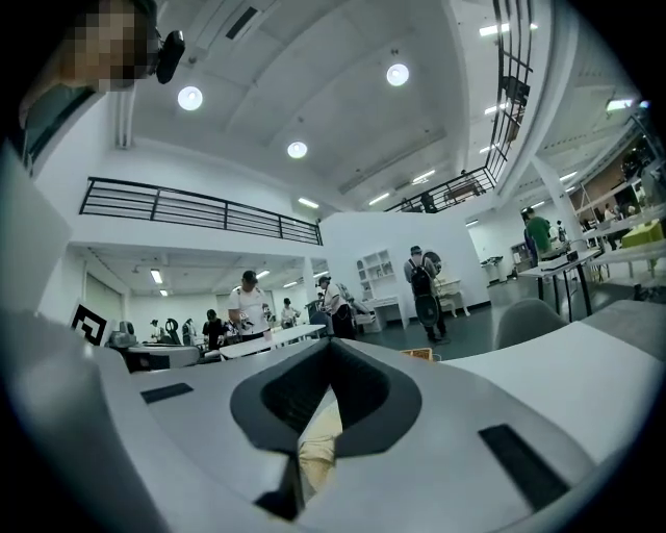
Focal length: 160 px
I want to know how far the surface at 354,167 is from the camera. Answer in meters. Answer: Approximately 6.133m
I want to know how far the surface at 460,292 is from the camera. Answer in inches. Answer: Approximately 104.3in
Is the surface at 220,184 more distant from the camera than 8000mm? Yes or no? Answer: No
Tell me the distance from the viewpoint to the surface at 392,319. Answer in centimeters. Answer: Approximately 379.3cm
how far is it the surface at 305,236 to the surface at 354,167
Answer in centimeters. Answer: Approximately 387.6cm
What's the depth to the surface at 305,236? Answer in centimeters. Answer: Approximately 516.4cm
